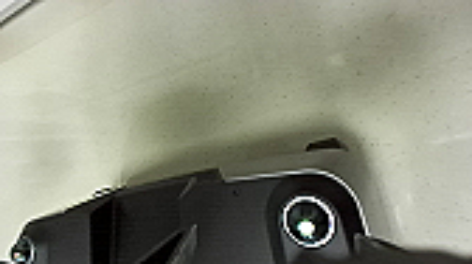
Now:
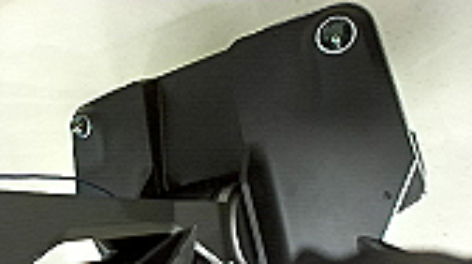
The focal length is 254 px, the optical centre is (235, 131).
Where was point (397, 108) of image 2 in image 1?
out of view
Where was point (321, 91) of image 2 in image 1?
out of view
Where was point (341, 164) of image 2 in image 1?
out of view
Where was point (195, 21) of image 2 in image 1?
[175, 103]
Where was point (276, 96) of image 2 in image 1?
out of view
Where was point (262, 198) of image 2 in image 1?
out of view
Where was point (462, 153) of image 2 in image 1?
out of view
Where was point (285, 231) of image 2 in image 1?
out of view
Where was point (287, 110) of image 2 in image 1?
out of view
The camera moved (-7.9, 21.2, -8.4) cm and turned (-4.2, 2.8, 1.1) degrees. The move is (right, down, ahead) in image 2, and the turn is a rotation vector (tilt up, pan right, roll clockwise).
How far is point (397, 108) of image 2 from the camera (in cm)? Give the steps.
Match in image 1: out of view, so can't triangulate
Depth by eye ≈ 34.3 cm
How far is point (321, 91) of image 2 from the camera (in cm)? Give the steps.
Match in image 1: out of view, so can't triangulate
Depth by eye ≈ 37.7 cm
